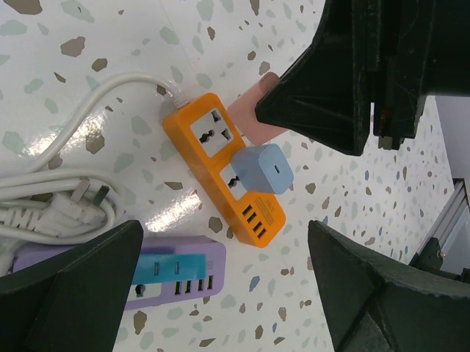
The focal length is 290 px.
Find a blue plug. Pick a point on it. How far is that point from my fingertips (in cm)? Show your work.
Where the fingertips would meet: pixel (223, 225), depth ≈ 14.8 cm
Blue plug: pixel (156, 268), depth ≈ 17.0 cm
Forward = object depth - fingertip depth = 17.0 - 14.8 = 2.2 cm
Right of the fingertips ≈ -4.2 cm
Down from the fingertips ≈ 2.9 cm
Total distance = sqrt(forward^2 + right^2 + down^2) = sqrt(2.2^2 + (-4.2)^2 + 2.9^2) = 5.6 cm
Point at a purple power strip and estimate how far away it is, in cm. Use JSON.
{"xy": [31, 253], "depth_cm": 18.0}
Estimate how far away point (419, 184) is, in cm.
56.1
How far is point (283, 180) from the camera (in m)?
0.25
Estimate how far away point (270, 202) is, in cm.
29.5
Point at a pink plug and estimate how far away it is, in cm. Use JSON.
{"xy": [258, 132], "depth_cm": 21.8}
